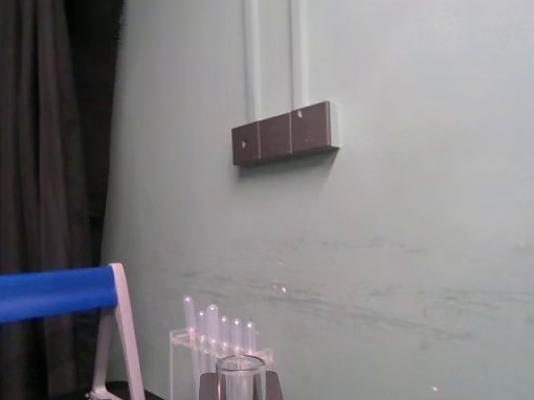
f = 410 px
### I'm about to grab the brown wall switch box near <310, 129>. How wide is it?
About 3.6 inches.

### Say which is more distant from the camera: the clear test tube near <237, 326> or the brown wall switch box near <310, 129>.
The brown wall switch box.

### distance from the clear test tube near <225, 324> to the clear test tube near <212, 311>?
About 1.1 inches.

